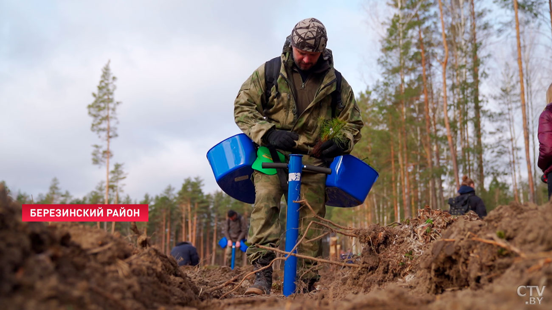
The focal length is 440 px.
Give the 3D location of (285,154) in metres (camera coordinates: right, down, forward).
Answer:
(0.09, 0.00, 4.30)

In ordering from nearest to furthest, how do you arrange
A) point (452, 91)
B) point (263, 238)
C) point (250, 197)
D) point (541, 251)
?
point (541, 251), point (263, 238), point (250, 197), point (452, 91)

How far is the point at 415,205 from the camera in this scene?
26125 millimetres

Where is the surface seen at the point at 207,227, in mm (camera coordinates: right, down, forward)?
(-8000, 8573, 51750)

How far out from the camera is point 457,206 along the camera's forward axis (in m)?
8.29

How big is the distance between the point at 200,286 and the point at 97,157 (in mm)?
31275

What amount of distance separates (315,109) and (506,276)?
2.65 meters

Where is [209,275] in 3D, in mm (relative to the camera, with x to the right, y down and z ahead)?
(-1039, 1898, 6938)

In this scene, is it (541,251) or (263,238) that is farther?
(263,238)

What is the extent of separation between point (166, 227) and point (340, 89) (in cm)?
5344

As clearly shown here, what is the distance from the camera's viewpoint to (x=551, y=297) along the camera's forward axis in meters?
1.55

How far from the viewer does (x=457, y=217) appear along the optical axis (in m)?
3.57

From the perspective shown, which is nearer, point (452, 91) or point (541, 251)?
point (541, 251)

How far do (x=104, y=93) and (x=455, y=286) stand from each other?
32.7 meters

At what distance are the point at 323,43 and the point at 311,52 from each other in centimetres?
14

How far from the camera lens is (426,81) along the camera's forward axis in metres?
22.3

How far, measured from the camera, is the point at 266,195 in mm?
3988

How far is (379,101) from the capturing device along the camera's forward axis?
24.1 meters

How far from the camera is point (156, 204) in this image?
173 feet

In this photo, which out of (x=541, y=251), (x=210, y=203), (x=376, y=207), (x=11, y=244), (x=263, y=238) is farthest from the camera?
(x=210, y=203)

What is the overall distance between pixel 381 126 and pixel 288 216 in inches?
994

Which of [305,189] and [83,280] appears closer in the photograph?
[83,280]

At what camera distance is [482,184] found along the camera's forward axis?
894 inches
